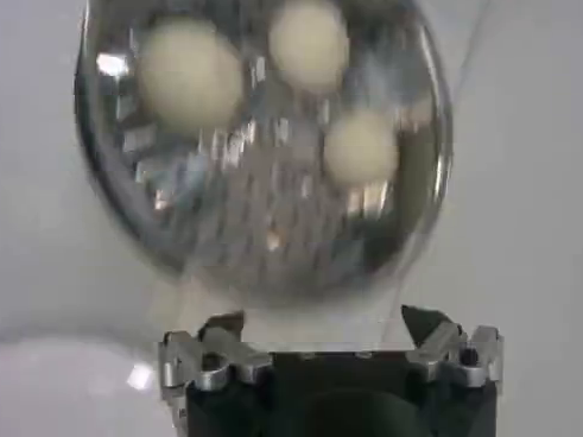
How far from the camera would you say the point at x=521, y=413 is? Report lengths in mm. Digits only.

388

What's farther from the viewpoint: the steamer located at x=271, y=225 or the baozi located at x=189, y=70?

steamer

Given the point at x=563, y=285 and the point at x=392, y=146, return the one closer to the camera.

point at x=392, y=146

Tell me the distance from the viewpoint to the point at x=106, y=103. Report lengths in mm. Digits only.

264

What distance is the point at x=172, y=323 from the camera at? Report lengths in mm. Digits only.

426

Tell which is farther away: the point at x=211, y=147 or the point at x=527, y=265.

point at x=527, y=265

